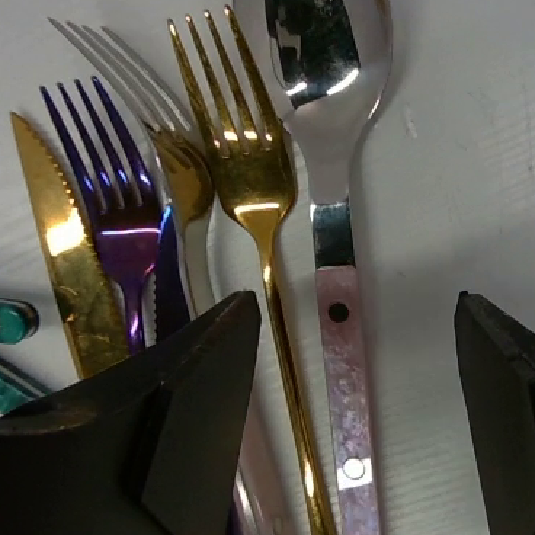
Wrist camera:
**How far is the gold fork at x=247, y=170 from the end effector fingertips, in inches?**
The gap is 2in.

